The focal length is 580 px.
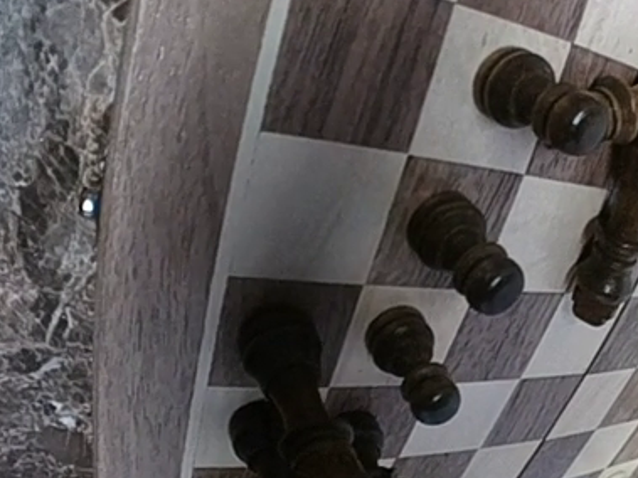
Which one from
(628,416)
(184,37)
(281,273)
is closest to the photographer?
(184,37)

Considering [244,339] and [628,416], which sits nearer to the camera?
[244,339]

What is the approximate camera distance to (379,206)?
115mm

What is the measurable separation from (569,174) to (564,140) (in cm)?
4.1

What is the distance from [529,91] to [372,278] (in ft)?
0.169

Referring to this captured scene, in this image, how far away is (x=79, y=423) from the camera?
15.6 cm

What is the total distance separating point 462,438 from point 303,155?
10.8 cm

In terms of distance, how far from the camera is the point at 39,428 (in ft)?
0.502

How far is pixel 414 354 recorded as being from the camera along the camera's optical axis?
12.3 centimetres

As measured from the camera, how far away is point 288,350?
0.113 metres

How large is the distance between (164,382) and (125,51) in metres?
0.072

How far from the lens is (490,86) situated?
101mm

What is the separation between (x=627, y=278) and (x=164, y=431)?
0.119 metres

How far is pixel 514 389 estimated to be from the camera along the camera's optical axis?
16.1cm

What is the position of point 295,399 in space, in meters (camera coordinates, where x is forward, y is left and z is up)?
(0.105, 0.004, -0.030)

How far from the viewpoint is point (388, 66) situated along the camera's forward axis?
100mm

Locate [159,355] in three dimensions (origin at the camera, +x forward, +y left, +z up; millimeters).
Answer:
(119, 34, -25)

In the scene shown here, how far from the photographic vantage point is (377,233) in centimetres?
11.8

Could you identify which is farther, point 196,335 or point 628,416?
point 628,416

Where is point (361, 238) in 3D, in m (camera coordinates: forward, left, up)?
(0.117, -0.009, 0.000)

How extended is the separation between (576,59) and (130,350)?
0.113 m

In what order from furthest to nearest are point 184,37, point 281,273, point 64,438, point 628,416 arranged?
point 628,416 → point 64,438 → point 281,273 → point 184,37

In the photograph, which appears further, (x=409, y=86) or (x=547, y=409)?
(x=547, y=409)
